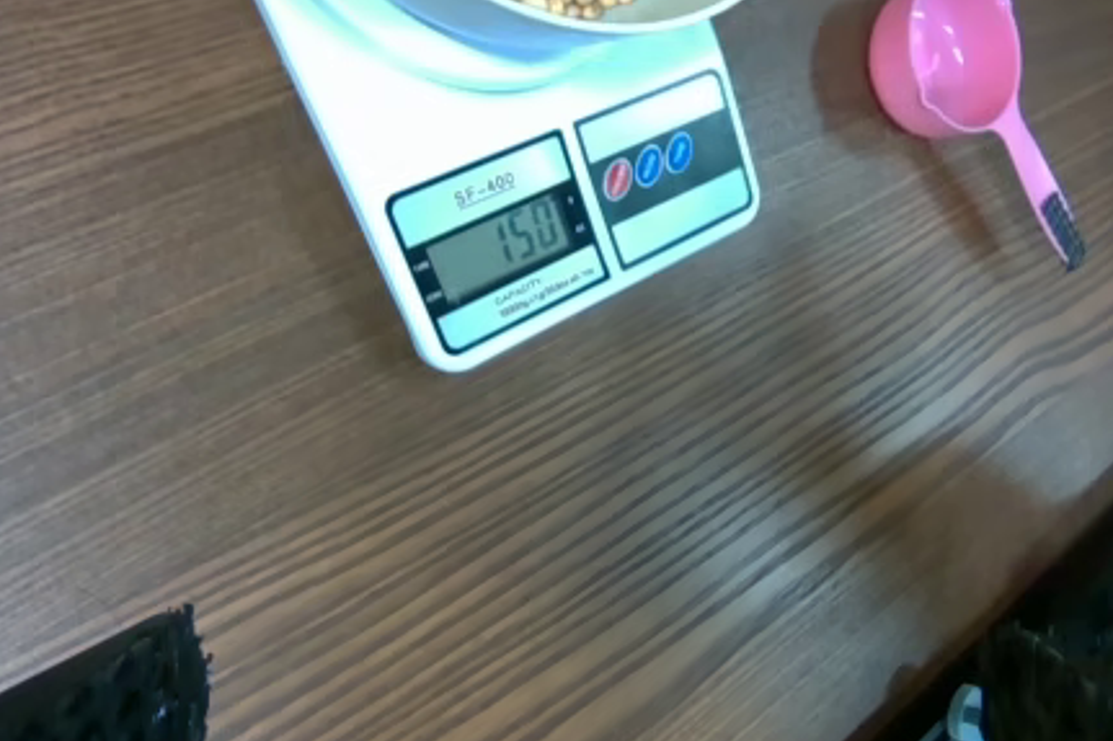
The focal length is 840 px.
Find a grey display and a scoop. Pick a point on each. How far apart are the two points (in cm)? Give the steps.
Grey display: pixel (517, 238), depth ≈ 28.0 cm
Scoop: pixel (949, 60), depth ≈ 39.1 cm
Offset in the image plane ≈ 21.5 cm
Depth offset = 39.1 − 28.0 = 11.1 cm
Total distance = √(offset in the image plane² + depth offset²) = √(21.5² + 11.1²) = 24.2 cm
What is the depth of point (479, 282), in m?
0.275
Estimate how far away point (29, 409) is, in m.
0.231
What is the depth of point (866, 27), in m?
0.381
